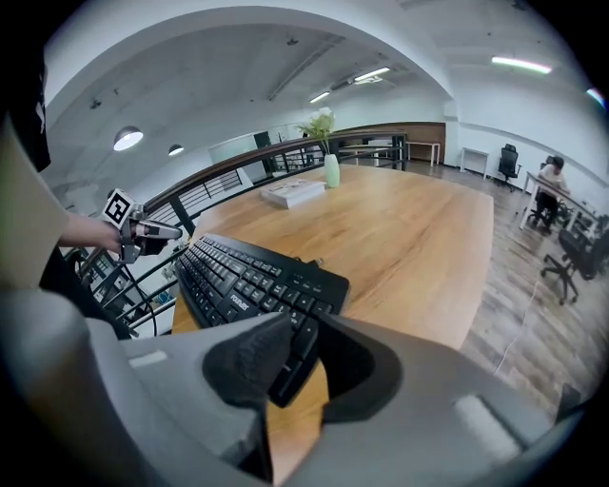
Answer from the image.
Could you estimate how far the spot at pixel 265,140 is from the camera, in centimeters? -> 504.0cm
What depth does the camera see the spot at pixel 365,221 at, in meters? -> 0.317m
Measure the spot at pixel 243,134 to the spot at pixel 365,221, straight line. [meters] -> 6.337m
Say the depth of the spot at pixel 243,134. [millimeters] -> 4473mm
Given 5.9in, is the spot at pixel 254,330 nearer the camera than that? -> yes
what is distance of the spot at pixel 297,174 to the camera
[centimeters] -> 95.6cm
